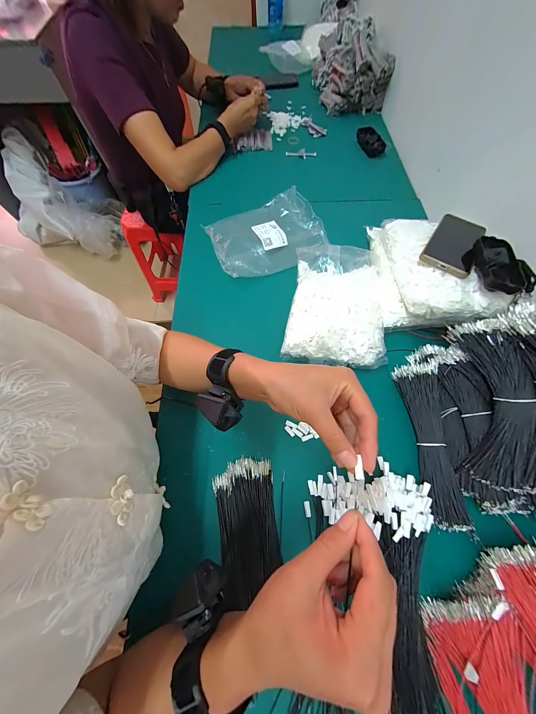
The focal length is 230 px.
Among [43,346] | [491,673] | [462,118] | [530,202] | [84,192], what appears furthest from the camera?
[84,192]

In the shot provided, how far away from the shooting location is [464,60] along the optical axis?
76.7cm

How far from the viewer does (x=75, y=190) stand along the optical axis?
1.362 metres

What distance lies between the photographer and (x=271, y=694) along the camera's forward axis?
27.8cm

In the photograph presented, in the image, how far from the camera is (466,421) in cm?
35.0

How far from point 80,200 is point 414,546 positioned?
207.2cm

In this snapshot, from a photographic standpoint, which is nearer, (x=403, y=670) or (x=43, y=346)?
(x=43, y=346)

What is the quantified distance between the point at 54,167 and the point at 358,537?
7.054 ft

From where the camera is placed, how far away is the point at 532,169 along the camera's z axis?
1.029m

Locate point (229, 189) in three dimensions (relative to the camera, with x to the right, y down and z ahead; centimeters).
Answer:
(-12.5, -54.7, 76.3)

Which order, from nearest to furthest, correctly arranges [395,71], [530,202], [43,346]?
1. [43,346]
2. [395,71]
3. [530,202]

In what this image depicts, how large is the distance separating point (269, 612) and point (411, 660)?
0.276 metres

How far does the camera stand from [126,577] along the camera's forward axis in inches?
8.70

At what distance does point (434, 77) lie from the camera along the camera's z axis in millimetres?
794

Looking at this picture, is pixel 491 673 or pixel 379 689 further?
pixel 491 673

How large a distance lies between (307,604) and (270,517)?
19.1 centimetres

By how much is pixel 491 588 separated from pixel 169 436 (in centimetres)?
46.8

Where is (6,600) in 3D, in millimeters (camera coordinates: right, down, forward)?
(-165, 154, 147)

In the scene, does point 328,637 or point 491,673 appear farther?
point 491,673

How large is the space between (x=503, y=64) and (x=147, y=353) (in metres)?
1.437

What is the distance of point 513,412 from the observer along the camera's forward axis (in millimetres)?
309

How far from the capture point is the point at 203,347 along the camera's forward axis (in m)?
0.323

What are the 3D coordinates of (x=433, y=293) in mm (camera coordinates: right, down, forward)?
(269, -103, 380)
